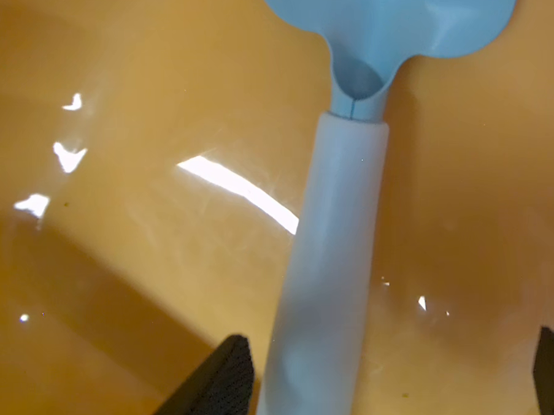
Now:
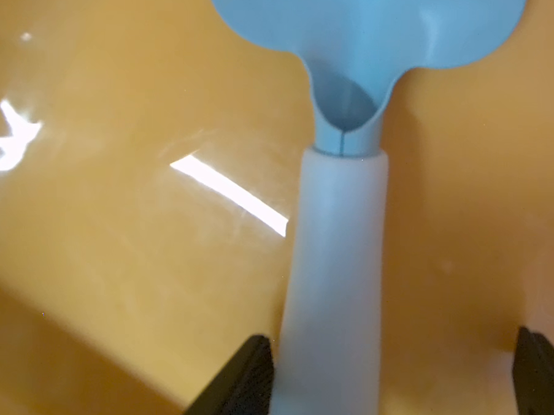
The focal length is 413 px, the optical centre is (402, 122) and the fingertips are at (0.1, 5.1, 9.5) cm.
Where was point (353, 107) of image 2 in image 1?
[364, 82]
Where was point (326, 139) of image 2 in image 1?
[340, 105]
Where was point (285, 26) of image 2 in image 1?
[316, 10]
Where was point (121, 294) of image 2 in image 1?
[171, 249]
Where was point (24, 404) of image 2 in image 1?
[90, 340]
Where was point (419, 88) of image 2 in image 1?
[420, 73]
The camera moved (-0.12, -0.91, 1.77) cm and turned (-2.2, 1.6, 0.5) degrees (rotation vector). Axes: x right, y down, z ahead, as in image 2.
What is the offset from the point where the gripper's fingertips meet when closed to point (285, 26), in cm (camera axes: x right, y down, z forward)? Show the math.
In image 1: (316, 10)
Lens distortion: small, but non-square pixels can throw off triangulation
Depth by eye ≈ 8.6 cm
Right of the camera = (x - centre x) * depth / focal length = (285 - 402) * 8.6 / 413 = -2.4 cm
Down from the camera = (y - centre y) * depth / focal length = (26 - 122) * 8.6 / 413 = -2.0 cm
From the fingertips = (right, down, depth) - fingertips = (-2.4, -2.0, 8.6) - (0.1, 5.1, 9.5) = (-2.5, -7.1, -0.9) cm
Between the fingers? no
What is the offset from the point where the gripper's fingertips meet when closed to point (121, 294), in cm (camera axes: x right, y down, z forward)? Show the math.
In image 1: (171, 249)
Lens distortion: small
Corrected for the turn = (171, 249) rotated by (2.2, -1.6, -0.5) degrees = (159, 236)
Disparity in y = 236 - 294 = -58 px
Pixels from centre = 236 - 122 = 114 px
Depth = (focal length * move down - pixels from centre * move ahead) / disparity = (413 * (-0.91) - 114 * 1.77) / (-58) = (-375.83 - 201.78) / (-58) = -577.61 / (-58) = 10.0 cm
Right of the camera ≈ -6.8 cm
Down from the camera ≈ 3.9 cm
From the fingertips = (right, down, depth) - fingertips = (-6.8, 3.9, 10.0) - (0.1, 5.1, 9.5) = (-6.9, -1.2, 0.5) cm
Between the fingers? no
